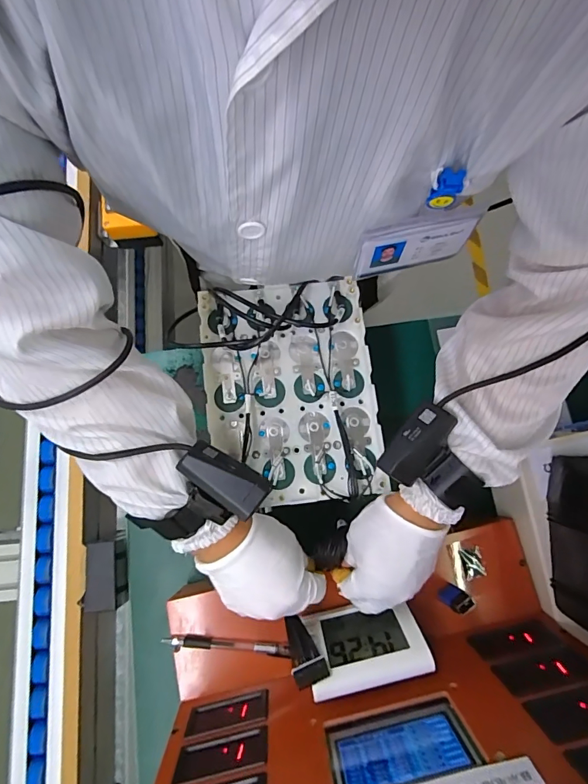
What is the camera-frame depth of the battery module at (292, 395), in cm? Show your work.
Edge pixels: (278, 285), (308, 503)
True size parallel to the image plane ≈ 22.9 cm
Size in pixels = sqrt((308 - 278)^2 + (503 - 285)^2) = 220 px
Focal length ≈ 420 px
Distance = focal length * true size / size in pixels = 420 * 22.9 / 220 = 43.7 cm
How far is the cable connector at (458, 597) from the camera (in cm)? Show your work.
Edge pixels: (440, 588), (470, 610)
True size parallel to the image plane ≈ 3.9 cm
Size in pixels = sqrt((470 - 440)^2 + (610 - 588)^2) = 37 px
Distance = focal length * true size / size in pixels = 420 * 3.9 / 37 = 44.3 cm
